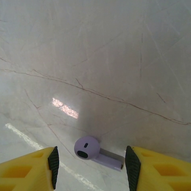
Query: Give me the fingertip distance to the purple earbud at pixel (92,152). Use cm.
Result: 0.3 centimetres
